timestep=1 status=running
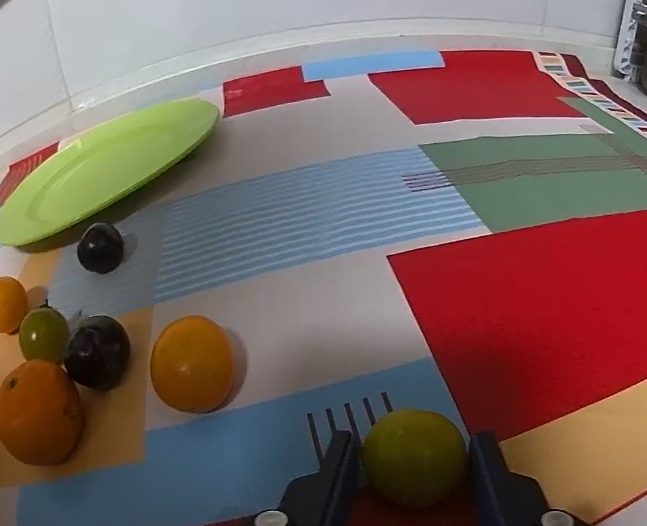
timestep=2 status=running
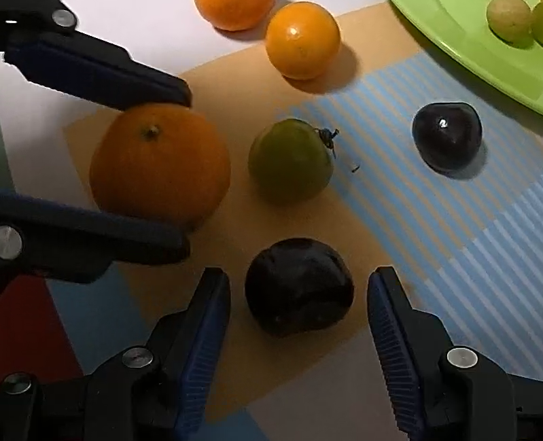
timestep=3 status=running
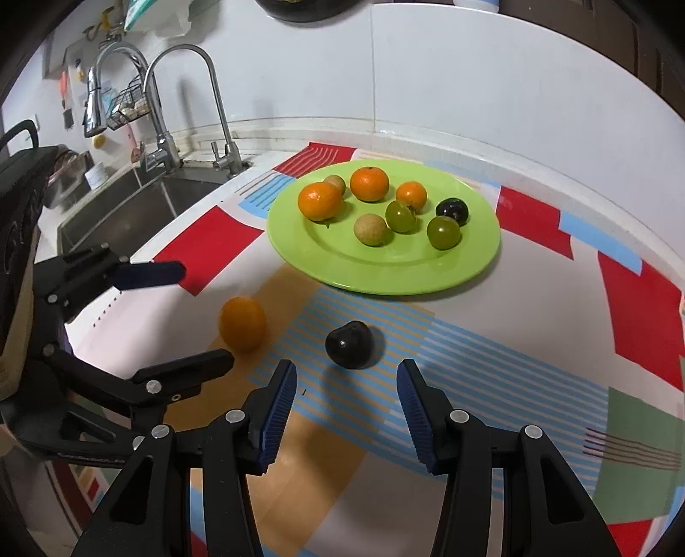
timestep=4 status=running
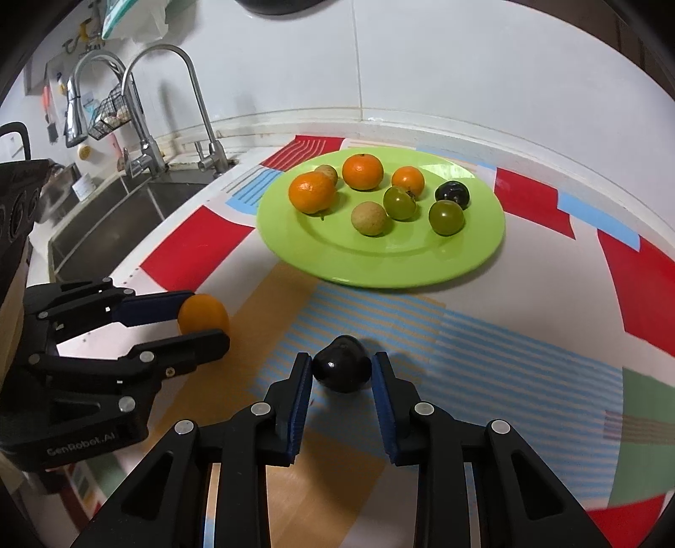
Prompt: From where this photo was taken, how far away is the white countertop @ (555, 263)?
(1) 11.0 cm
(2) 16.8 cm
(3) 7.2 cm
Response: 2

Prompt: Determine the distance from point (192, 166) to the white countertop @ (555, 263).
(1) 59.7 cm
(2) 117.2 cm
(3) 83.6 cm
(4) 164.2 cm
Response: 1

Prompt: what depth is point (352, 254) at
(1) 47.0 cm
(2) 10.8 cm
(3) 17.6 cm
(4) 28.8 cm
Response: 3

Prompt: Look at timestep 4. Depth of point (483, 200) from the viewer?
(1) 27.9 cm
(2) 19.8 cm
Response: 2

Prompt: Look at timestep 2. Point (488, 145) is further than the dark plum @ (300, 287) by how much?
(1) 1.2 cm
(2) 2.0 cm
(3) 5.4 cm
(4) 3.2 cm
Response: 3

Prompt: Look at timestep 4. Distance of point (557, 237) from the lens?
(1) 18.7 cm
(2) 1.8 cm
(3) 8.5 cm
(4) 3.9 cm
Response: 1

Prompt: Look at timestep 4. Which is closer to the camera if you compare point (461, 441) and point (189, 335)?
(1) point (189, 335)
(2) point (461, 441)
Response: 2

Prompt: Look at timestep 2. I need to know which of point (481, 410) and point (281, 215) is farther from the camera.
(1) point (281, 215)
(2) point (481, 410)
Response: 1

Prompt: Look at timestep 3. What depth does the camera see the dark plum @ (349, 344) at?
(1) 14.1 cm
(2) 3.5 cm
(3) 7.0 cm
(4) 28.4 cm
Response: 1

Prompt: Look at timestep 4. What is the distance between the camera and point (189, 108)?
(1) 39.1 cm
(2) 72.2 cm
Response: 1

